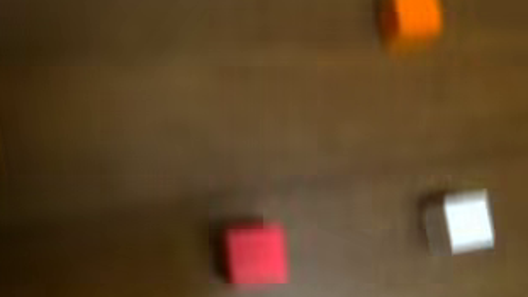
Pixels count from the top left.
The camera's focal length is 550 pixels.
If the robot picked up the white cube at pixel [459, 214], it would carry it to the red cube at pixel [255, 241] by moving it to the left in the frame.
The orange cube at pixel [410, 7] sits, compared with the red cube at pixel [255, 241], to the right in the photo.
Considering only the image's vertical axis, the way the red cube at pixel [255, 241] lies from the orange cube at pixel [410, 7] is down.
